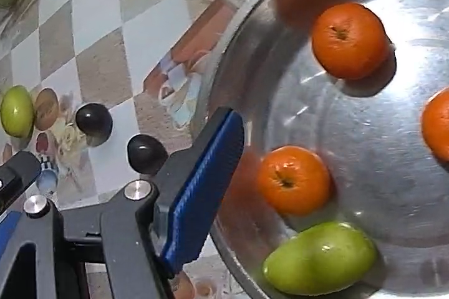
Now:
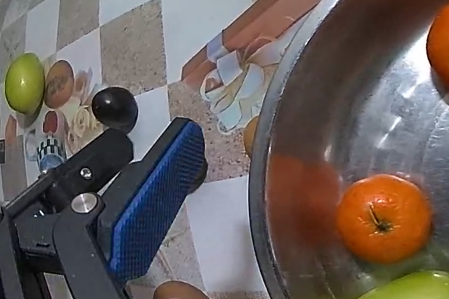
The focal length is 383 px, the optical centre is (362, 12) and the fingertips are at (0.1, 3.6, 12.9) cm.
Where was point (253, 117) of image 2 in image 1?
[194, 112]
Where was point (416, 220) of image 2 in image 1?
[314, 178]
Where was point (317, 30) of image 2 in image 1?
[231, 41]
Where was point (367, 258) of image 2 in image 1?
[282, 211]
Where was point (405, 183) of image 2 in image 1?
[304, 151]
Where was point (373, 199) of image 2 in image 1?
[278, 163]
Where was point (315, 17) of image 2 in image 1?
[230, 31]
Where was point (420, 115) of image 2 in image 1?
[318, 99]
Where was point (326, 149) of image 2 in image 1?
[249, 131]
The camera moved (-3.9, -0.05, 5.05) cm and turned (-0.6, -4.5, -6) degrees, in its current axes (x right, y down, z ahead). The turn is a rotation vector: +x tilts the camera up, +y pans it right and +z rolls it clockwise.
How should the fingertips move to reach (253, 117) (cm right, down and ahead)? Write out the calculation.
Same point in image 1: (194, 112)
Lens distortion: too large to triangulate
Depth by eye: about 16.3 cm
Right of the camera: about -4.9 cm
Down from the camera: about 4.7 cm
Offset = (right, down, depth) - fingertips = (-4.9, 4.7, 16.3) - (0.1, 3.6, 12.9) = (-5.0, 1.1, 3.4) cm
Is that point where the fingertips would close? no
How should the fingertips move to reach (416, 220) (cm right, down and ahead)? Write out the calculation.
Same point in image 1: (314, 178)
Lens distortion: too large to triangulate
Depth by eye: about 12.7 cm
Right of the camera: about 2.0 cm
Down from the camera: about 7.8 cm
Offset = (right, down, depth) - fingertips = (2.0, 7.8, 12.7) - (0.1, 3.6, 12.9) = (1.9, 4.2, -0.2) cm
Is that point where the fingertips would close? no
